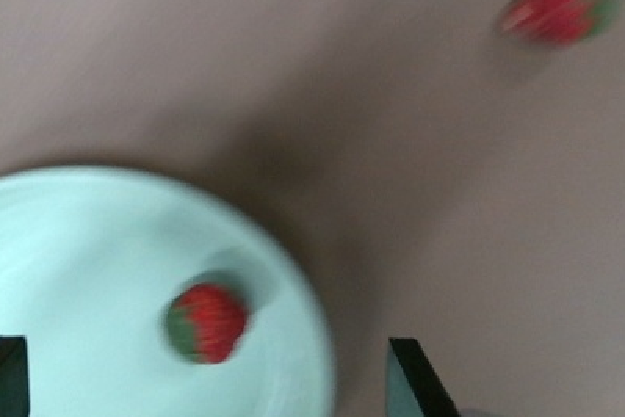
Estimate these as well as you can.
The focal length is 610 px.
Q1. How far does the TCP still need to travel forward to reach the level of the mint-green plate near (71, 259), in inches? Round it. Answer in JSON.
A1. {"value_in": 4}

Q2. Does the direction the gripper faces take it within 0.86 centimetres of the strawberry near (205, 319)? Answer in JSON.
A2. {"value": false}

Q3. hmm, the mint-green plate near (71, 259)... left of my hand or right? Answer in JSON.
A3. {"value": "left"}

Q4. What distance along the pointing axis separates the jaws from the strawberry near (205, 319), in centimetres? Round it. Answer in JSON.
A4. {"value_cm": 6}

